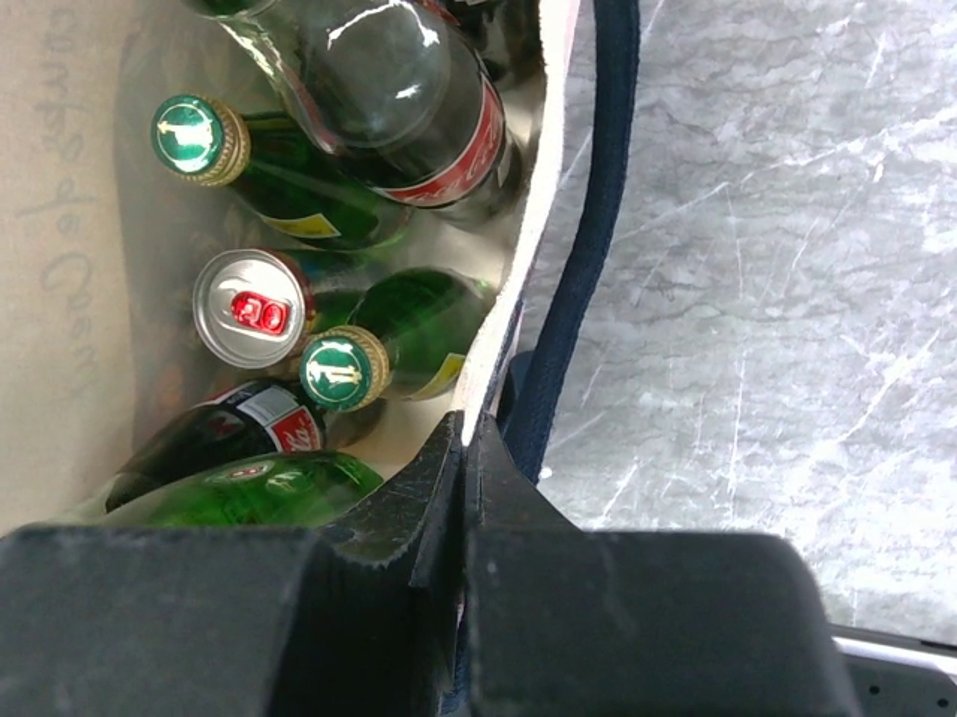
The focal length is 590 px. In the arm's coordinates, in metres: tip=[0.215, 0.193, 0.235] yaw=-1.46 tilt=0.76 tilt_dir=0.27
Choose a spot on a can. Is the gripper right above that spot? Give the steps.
Can: pixel (260, 299)
Where the gripper would land: (538, 338)
Error right in the image ≈ -0.107 m
Error up in the image ≈ 0.029 m
Image right, in the arm's axes = (cos(yaw), sin(yaw)) = (cos(-1.46), sin(-1.46)) = (0.111, -0.994)
Image up, in the arm's axes = (-sin(yaw), cos(yaw)) = (0.994, 0.111)
Move = error right × image right + error up × image up = -0.107 × (0.111, -0.994) + 0.029 × (0.994, 0.111) = (0.017, 0.110) m
New position = tip + move = (0.215, 0.193) + (0.017, 0.110) = (0.232, 0.303) m
Distance to move = √(0.017² + 0.110²) = 0.111 m
Lined up (within 0.02 m)? 0.111 ≥ 0.02, so no
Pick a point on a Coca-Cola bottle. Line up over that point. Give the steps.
Coca-Cola bottle: pixel (386, 88)
Where the gripper would land: (538, 338)
Error right in the image ≈ -0.025 m
Error up in the image ≈ 0.088 m
Image right, in the arm's axes = (cos(yaw), sin(yaw)) = (cos(-1.46), sin(-1.46)) = (0.111, -0.994)
Image up, in the arm's axes = (-sin(yaw), cos(yaw)) = (0.994, 0.111)
Move = error right × image right + error up × image up = -0.025 × (0.111, -0.994) + 0.088 × (0.994, 0.111) = (0.085, 0.035) m
New position = tip + move = (0.215, 0.193) + (0.085, 0.035) = (0.300, 0.228) m
Distance to move = √(0.085² + 0.035²) = 0.092 m
Lined up to begin with (within 0.02 m)? 0.092 ≥ 0.02, so no
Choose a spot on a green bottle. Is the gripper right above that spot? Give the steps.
Green bottle: pixel (407, 336)
Where the gripper would land: (538, 338)
Error right in the image ≈ -0.046 m
Error up in the image ≈ 0.013 m
Image right, in the arm's axes = (cos(yaw), sin(yaw)) = (cos(-1.46), sin(-1.46)) = (0.111, -0.994)
Image up, in the arm's axes = (-sin(yaw), cos(yaw)) = (0.994, 0.111)
Move = error right × image right + error up × image up = -0.046 × (0.111, -0.994) + 0.013 × (0.994, 0.111) = (0.008, 0.047) m
New position = tip + move = (0.215, 0.193) + (0.008, 0.047) = (0.223, 0.240) m
Distance to move = √(0.008² + 0.047²) = 0.048 m
Lined up (within 0.02 m)? 0.048 ≥ 0.02, so no
